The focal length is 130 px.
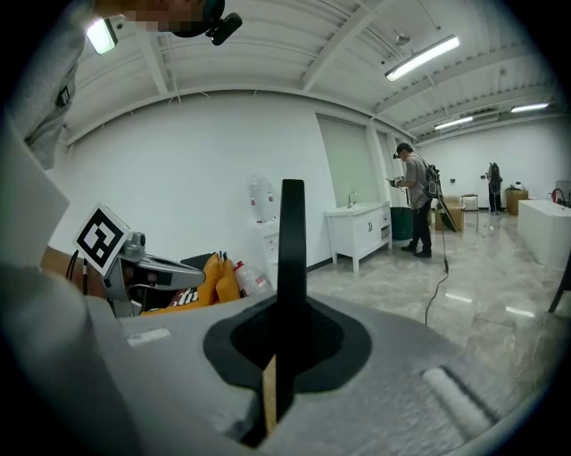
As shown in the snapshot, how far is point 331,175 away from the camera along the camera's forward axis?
7.102ft

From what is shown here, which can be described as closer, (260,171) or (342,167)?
(260,171)

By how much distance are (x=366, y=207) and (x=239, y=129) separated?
6.406ft

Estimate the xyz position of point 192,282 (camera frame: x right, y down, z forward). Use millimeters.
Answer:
(-154, 95, 176)

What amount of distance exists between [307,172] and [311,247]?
1061 millimetres

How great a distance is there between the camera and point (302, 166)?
1.789 meters

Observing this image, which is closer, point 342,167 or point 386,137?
point 342,167

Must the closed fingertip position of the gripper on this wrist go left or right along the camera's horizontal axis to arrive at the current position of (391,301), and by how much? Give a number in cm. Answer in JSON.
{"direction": "right", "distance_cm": 94.2}

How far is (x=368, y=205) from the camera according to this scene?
6.047ft

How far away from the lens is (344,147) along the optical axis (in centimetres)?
229.7

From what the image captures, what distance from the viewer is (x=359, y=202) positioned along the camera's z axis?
8.126 feet

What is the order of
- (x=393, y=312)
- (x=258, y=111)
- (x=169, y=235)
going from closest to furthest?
(x=393, y=312) → (x=169, y=235) → (x=258, y=111)

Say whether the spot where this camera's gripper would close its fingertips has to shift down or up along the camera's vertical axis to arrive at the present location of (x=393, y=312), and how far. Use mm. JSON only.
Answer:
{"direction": "down", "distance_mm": 706}

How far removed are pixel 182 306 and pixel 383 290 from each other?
6.135 feet

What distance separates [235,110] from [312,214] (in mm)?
1771

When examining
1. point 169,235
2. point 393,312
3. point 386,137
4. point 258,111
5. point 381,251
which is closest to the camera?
point 393,312

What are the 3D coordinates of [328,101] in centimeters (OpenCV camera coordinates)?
(71.9, -223.3, 195.0)

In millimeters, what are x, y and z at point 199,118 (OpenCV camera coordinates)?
(-1128, -1298, 1250)

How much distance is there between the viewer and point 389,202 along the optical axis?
1881 millimetres

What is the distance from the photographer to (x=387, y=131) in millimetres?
2778

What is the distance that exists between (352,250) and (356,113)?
2.827 meters

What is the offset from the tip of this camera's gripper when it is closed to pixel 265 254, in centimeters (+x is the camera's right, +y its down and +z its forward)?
(-24.3, 27.3, 124.8)

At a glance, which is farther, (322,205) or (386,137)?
(386,137)

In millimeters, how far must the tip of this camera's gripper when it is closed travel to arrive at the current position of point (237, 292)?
1300

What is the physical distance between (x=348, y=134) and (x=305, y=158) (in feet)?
4.684

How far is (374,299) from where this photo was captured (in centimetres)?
106.7

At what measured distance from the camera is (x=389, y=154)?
2.987m
